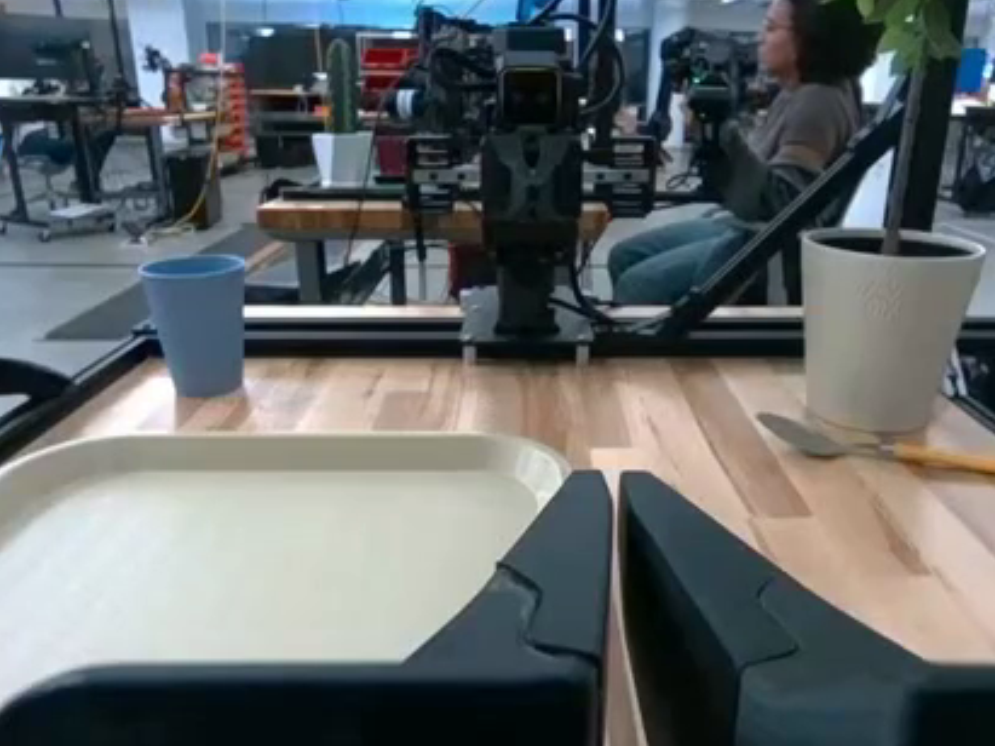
> Any idea how wide the white pot seen at [884, 303] is in cm? A rough figure will do.
11
> How far is the tray seen at [144, 548] from me, looking through this camera in cm? A rough figure will do.
45
> At what distance from the camera does the white pot seen at [884, 303] appear in cm? A rough figure will do.
57
